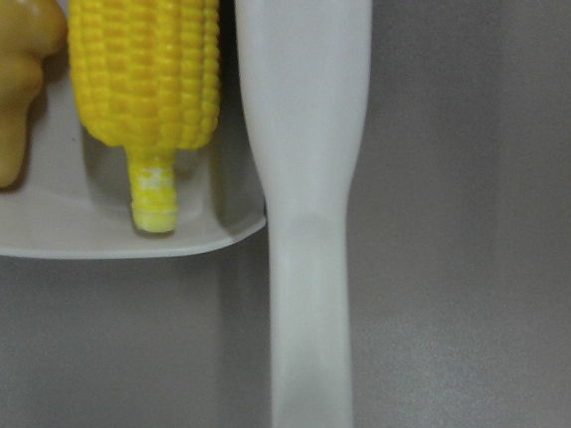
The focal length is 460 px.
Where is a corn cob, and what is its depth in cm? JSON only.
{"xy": [143, 55], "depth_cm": 14.6}
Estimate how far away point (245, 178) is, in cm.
19.9
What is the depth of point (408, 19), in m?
0.184
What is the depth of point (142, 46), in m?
0.146
